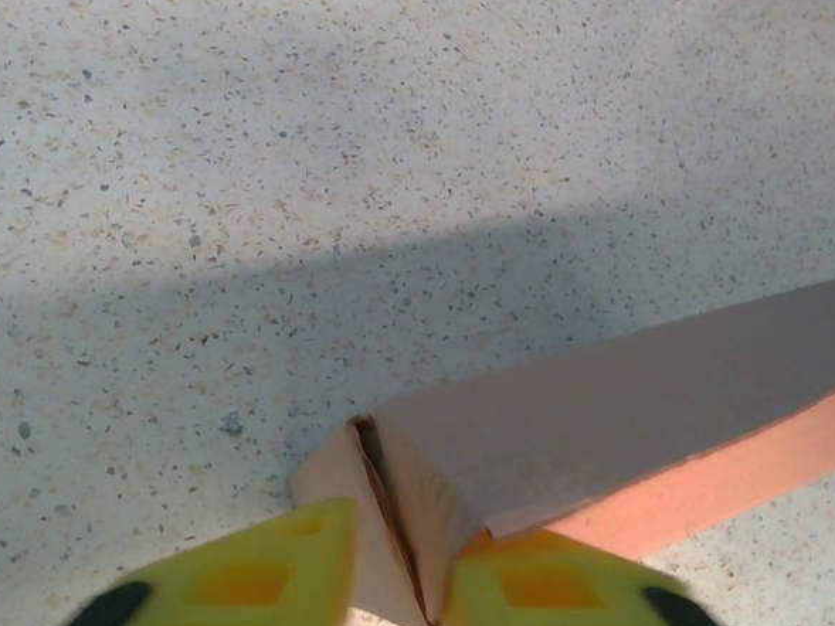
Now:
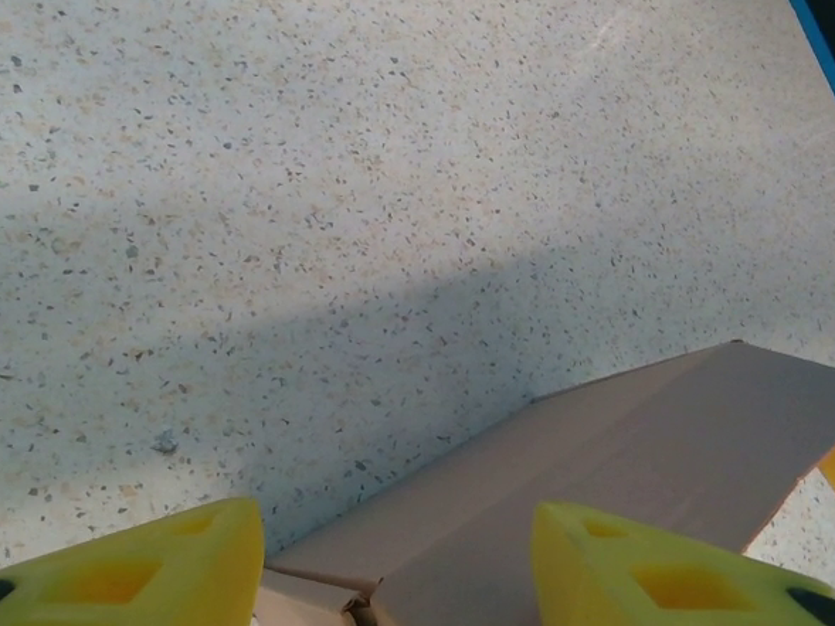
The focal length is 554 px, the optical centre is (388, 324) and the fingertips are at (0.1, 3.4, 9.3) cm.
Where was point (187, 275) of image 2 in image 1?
[248, 261]
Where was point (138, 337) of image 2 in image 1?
[203, 322]
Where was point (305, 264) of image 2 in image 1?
[365, 244]
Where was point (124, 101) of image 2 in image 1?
[183, 101]
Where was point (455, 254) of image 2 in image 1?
[522, 226]
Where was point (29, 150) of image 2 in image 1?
[99, 154]
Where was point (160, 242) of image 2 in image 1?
[221, 231]
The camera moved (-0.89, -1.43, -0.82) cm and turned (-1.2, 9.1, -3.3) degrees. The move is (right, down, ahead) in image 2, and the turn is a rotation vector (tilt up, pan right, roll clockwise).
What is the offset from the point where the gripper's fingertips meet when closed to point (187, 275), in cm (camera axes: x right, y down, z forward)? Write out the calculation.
Match in image 1: (248, 261)
Lens distortion: small
Without the rotation = (248, 261) rotated by (1.2, -9.1, 3.3) degrees = (154, 234)
Shift in y = 234 - 275 = -41 px
Pixels from centre = 234 - 324 = -90 px
Depth = (focal length * move down - pixels from centre * move ahead) / shift = (554 * (-1.43) - (-90) * (-0.82)) / (-41) = (-792.22 - 73.8) / (-41) = -866.02 / (-41) = 21.1 cm
Right of the camera = (x - centre x) * depth / focal length = (187 - 388) * 21.1 / 554 = -7.7 cm
Down from the camera = (y - centre y) * depth / focal length = (275 - 324) * 21.1 / 554 = -1.9 cm
Offset = (right, down, depth) - fingertips = (-7.7, -1.9, 21.1) - (0.1, 3.4, 9.3) = (-7.8, -5.3, 11.8) cm
Would closing now pinch that exact spot? no
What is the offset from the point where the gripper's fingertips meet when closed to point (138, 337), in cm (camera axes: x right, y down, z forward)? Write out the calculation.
Match in image 1: (203, 322)
Lens distortion: small
Without the rotation = (203, 322) rotated by (1.2, -9.1, 3.3) degrees = (100, 296)
Shift in y = 296 - 337 = -41 px
Pixels from centre = 296 - 324 = -28 px
Depth = (focal length * move down - pixels from centre * move ahead) / shift = (554 * (-1.43) - (-28) * (-0.82)) / (-41) = (-792.22 - 22.96) / (-41) = -815.18 / (-41) = 19.9 cm
Right of the camera = (x - centre x) * depth / focal length = (138 - 388) * 19.9 / 554 = -9.0 cm
Down from the camera = (y - centre y) * depth / focal length = (337 - 324) * 19.9 / 554 = 0.5 cm
Offset = (right, down, depth) - fingertips = (-9.0, 0.5, 19.9) - (0.1, 3.4, 9.3) = (-9.1, -2.9, 10.6) cm
Would closing now pinch that exact spot? no
